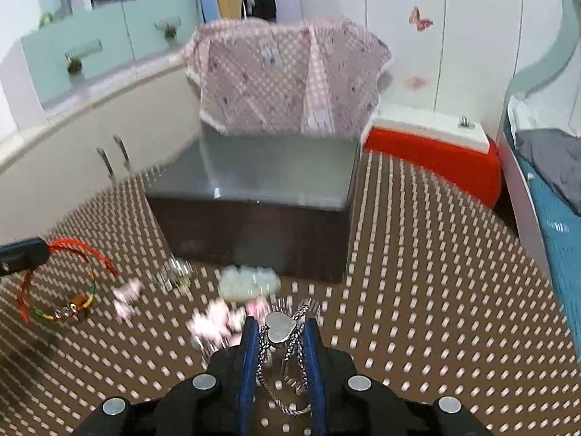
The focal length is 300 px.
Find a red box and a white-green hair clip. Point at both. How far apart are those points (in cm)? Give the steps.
Red box: at (434, 157), depth ≈ 113.2 cm
White-green hair clip: at (249, 281), depth ≈ 20.4 cm
Gap in the image plane ≈ 83.5 cm
Depth gap = 113.2 − 20.4 = 92.8 cm
Straight-line distance = √(gap in the image plane² + depth gap²) = √(83.5² + 92.8²) = 124.8 cm
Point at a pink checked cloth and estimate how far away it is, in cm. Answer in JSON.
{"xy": [285, 74], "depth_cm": 81.8}
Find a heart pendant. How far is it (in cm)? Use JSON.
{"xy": [280, 327], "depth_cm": 13.1}
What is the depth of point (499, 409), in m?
0.123
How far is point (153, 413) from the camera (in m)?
0.064
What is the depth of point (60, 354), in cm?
17.6
